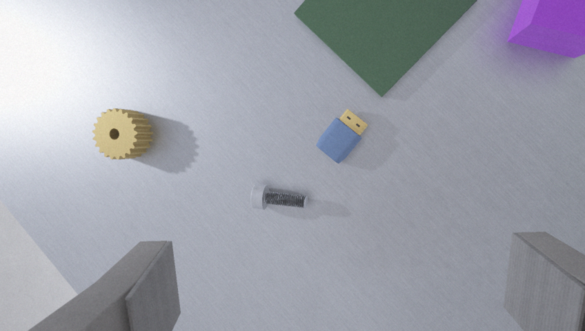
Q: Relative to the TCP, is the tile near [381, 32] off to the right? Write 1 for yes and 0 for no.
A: 1
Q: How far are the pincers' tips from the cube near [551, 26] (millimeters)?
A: 202mm
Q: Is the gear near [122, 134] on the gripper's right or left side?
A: left
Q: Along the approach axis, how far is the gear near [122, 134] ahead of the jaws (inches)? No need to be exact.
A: 8in
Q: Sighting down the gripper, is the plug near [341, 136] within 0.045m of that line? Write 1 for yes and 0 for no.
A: 1
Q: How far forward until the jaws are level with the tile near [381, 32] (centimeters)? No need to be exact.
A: 19cm
